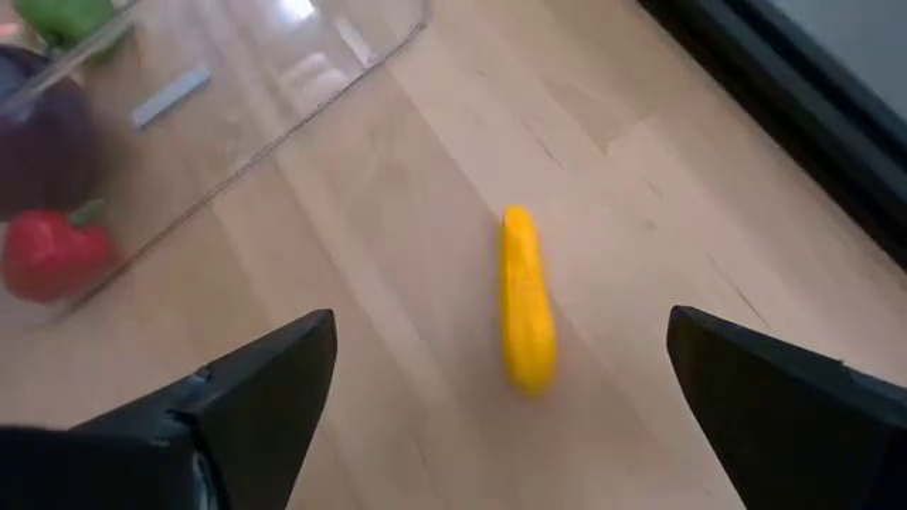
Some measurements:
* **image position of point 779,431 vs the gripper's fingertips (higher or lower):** lower
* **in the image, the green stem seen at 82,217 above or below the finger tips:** above
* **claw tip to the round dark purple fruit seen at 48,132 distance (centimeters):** 19.5
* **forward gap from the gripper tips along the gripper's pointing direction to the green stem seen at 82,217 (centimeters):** 8.3
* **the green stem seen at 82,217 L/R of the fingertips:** left
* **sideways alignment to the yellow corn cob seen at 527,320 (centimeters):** 1.5 to the right
